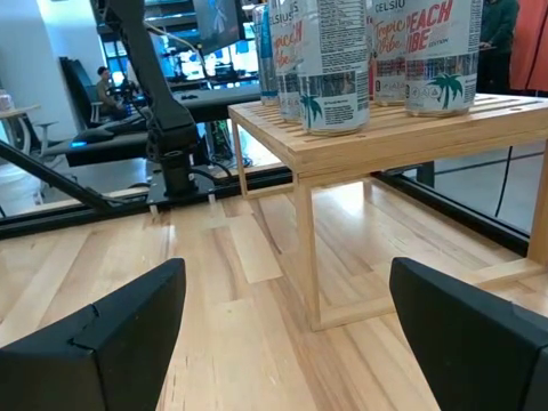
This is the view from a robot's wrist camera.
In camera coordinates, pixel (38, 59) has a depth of 408.7 cm.
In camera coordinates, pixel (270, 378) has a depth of 29.3 cm.
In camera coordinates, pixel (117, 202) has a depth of 67.7 cm.
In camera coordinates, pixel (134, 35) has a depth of 60.9 cm.
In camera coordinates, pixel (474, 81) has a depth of 31.6 cm.
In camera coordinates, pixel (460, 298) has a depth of 7.8 cm.
